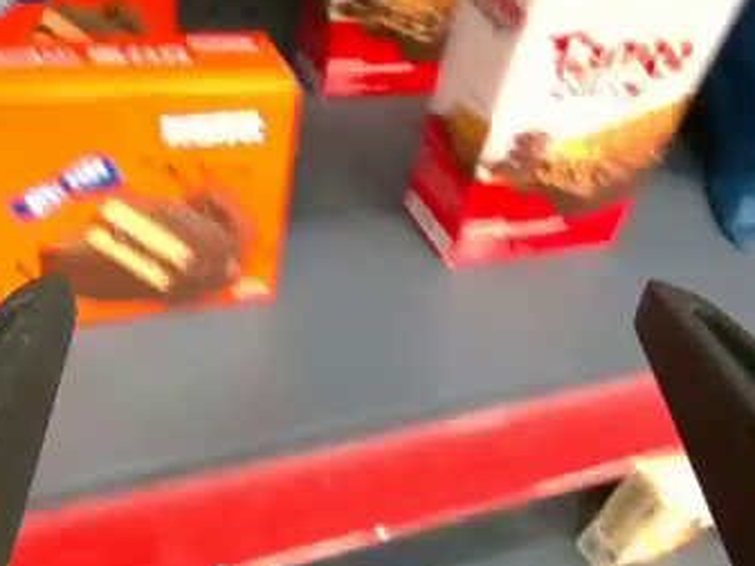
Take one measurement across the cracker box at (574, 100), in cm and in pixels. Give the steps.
Real span ≈ 11.3 cm
Endpoints: (444, 61), (676, 132)
Apparent span = √((676 − 444)² + (132 − 61)²) = 243 px
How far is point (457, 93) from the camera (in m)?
0.325
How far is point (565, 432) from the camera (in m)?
0.307
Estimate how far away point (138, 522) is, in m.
0.248
